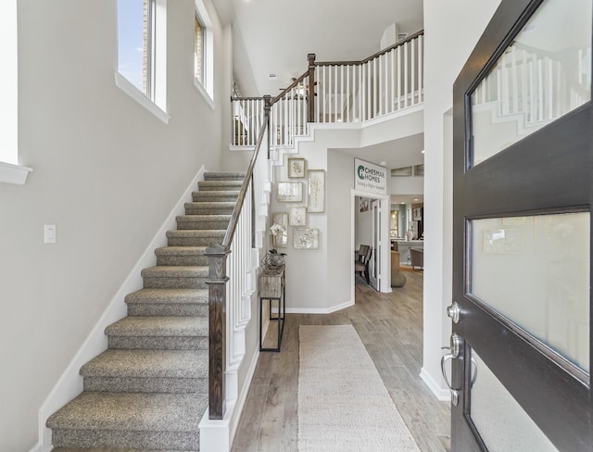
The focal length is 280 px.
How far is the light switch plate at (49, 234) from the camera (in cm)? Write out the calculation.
Edges: (49, 224), (49, 243)
Actual span: about 11.8 cm
Span in pixels = 243 - 224 = 19 px
Depth = focal length * actual span / span in pixels = 280 * 11.8 / 19 = 173.9 cm
